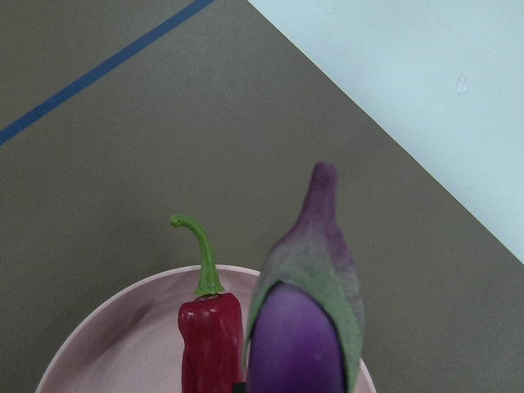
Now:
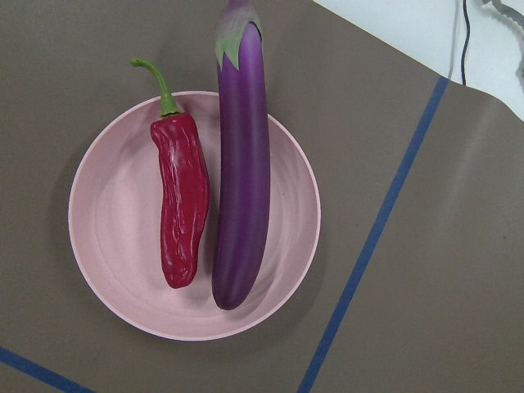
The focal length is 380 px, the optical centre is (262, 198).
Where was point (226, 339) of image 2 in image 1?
out of view
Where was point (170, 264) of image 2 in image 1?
out of view
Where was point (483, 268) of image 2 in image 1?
out of view
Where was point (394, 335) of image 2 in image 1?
out of view
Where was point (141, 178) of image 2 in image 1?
[155, 352]
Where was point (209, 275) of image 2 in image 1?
out of view
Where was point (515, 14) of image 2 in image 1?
out of view
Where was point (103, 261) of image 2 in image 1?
out of view
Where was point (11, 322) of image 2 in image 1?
out of view
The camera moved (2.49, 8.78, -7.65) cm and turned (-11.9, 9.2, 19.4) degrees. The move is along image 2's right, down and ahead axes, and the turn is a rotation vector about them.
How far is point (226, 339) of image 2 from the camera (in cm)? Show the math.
Same point in image 1: out of view, so can't triangulate
Depth by eye ≈ 32.4 cm
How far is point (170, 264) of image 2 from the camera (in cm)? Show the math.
Same point in image 1: out of view, so can't triangulate
Depth by eye ≈ 29.4 cm
